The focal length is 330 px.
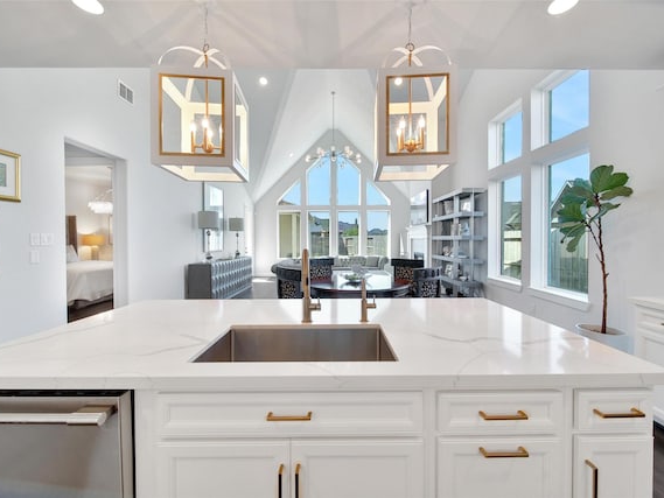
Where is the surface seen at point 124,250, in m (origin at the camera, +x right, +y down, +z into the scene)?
(-2.46, 0.01, 3.97)

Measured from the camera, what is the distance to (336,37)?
6.68 ft

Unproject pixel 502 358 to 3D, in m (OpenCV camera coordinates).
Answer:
(0.55, 0.35, 1.04)

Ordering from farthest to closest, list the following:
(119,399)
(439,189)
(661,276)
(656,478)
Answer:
1. (439,189)
2. (661,276)
3. (656,478)
4. (119,399)

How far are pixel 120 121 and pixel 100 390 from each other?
157 inches

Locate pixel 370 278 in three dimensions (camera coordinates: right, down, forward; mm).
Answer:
(535, 402, 4517)

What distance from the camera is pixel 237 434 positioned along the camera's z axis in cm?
94

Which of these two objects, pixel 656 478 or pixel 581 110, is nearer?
pixel 656 478

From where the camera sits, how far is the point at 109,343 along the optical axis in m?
1.23

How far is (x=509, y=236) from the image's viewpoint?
183 inches

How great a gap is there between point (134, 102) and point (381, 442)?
4.83m

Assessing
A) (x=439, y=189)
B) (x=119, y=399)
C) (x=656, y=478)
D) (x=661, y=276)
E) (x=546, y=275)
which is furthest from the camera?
(x=439, y=189)

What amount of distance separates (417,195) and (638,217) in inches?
261

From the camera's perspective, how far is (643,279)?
249 cm

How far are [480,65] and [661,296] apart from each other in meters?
2.04

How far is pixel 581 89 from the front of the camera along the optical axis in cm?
320

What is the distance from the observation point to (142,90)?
4.37 m

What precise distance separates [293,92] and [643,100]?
546 cm

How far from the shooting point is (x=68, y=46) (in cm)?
211

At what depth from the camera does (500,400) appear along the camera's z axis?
3.06 ft

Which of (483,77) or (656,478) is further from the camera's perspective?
(483,77)

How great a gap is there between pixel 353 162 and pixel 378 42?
8066 millimetres

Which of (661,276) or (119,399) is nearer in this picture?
(119,399)
